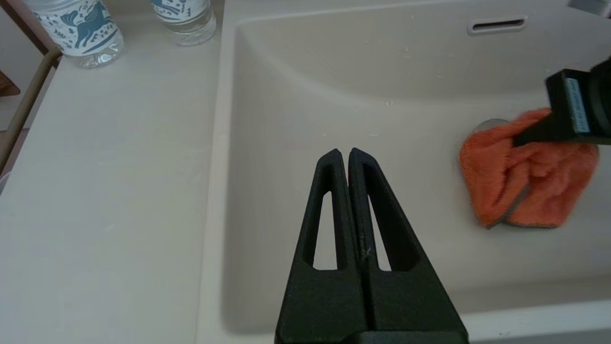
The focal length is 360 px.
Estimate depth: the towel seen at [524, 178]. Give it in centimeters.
33.8 centimeters from the camera.
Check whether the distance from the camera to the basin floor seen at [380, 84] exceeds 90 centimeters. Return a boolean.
false
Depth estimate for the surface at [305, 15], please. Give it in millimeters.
Roughly 390 millimeters.
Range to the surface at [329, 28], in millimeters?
Somewhere near 399 millimeters.
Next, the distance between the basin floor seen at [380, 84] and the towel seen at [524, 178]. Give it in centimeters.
~19.5 centimeters
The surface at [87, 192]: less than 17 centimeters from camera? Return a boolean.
false
